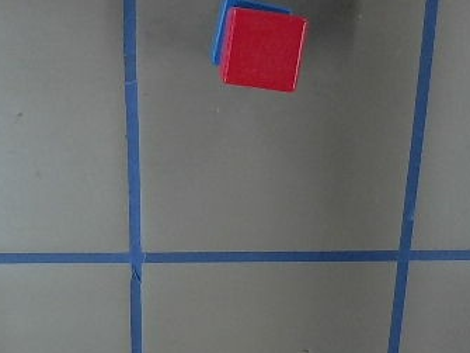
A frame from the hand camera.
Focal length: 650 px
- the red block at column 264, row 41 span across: 5.2 centimetres.
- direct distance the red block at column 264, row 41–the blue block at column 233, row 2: 5.9 centimetres.
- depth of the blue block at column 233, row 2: 47.0 centimetres.
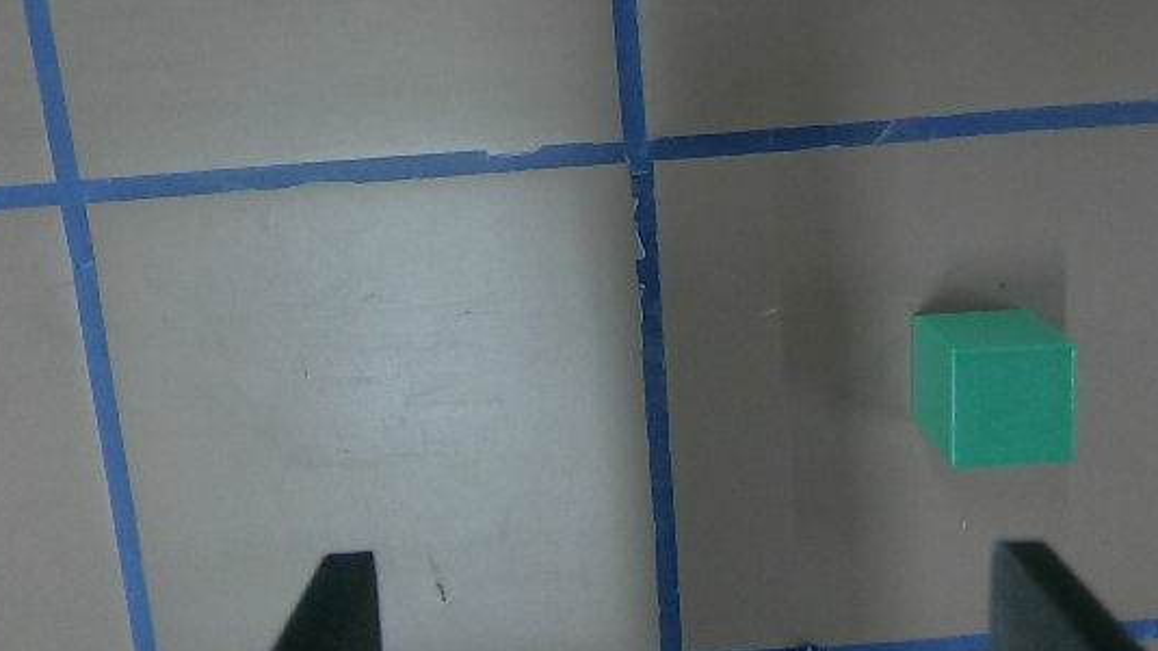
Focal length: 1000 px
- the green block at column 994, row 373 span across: 6.3 centimetres.
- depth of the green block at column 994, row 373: 38.4 centimetres.
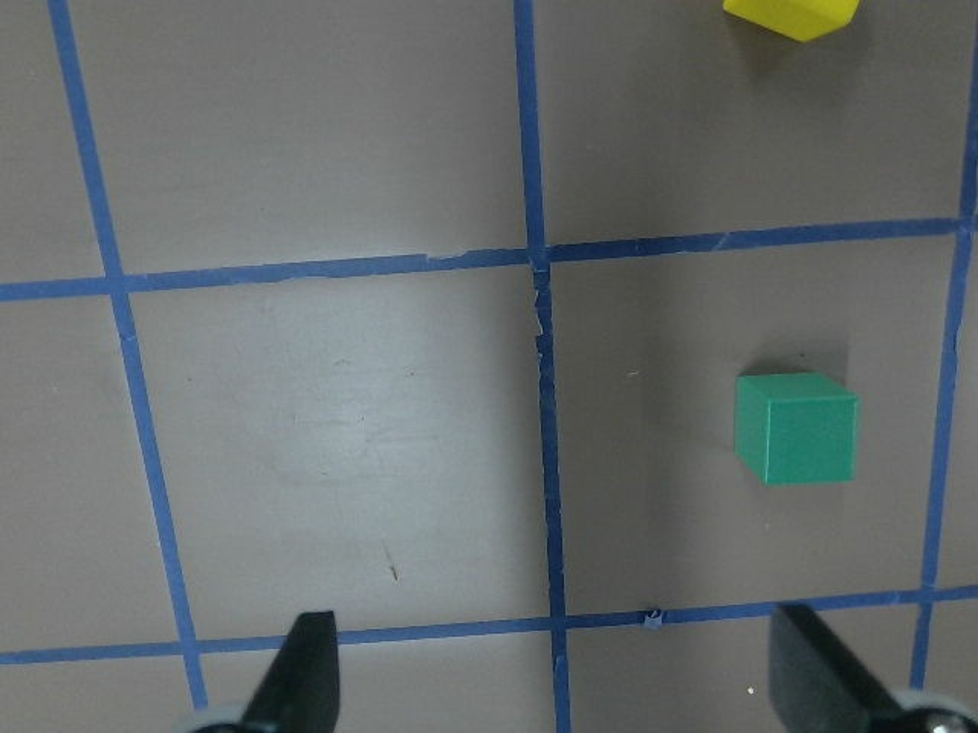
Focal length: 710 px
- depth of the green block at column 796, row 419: 37.4 centimetres.
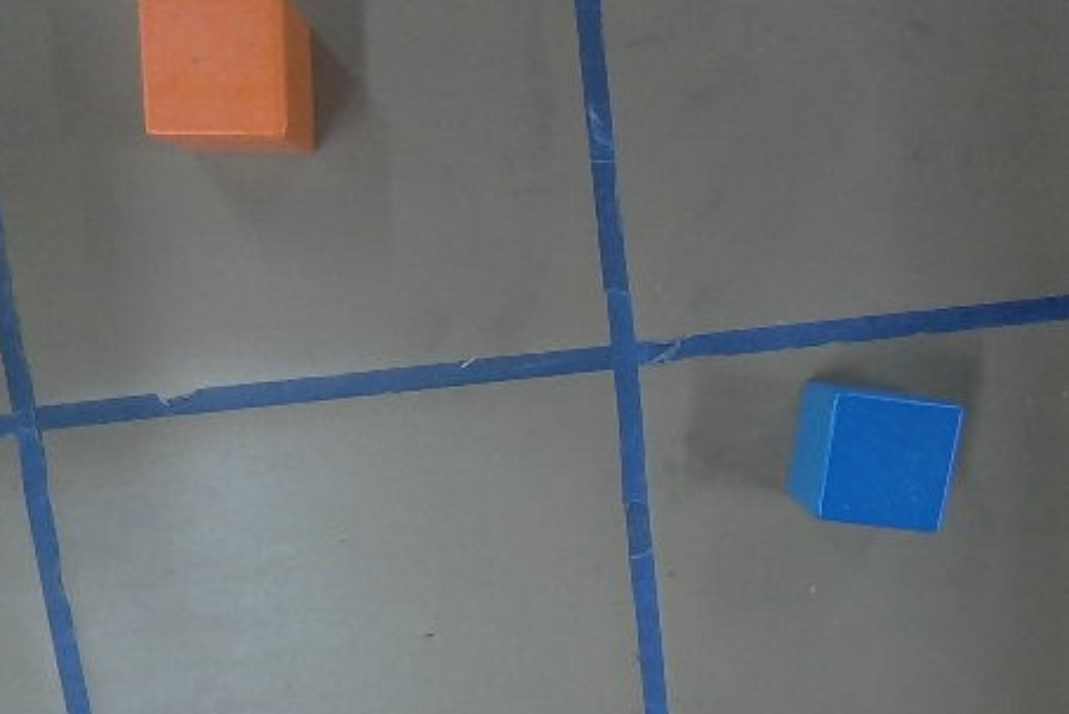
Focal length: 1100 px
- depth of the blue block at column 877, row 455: 41.0 centimetres.
